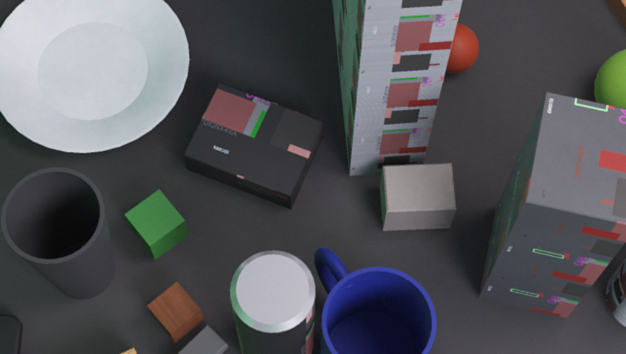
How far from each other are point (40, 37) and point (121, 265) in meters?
0.202

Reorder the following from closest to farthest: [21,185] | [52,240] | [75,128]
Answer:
[21,185], [52,240], [75,128]

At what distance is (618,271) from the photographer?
822 mm

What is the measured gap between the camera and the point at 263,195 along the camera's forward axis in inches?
34.55

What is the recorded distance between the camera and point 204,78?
3.031 feet

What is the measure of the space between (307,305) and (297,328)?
1.8cm

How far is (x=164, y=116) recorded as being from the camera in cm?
89.0

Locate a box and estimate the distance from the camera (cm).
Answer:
(255, 145), 87.0 cm

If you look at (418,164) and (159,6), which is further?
(159,6)

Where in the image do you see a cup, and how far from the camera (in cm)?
(60, 229), 84.0 cm

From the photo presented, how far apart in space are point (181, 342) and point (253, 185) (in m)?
0.127

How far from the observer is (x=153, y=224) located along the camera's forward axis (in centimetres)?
84.3

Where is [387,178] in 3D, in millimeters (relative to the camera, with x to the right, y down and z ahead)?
(55, 1, 847)

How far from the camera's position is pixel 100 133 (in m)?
0.892

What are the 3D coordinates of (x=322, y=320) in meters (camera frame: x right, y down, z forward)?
(0.006, 0.092, 0.746)

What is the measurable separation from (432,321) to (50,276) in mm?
257

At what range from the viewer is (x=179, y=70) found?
2.976 feet

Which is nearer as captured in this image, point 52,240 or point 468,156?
point 52,240

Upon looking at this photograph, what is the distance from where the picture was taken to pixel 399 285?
0.777m
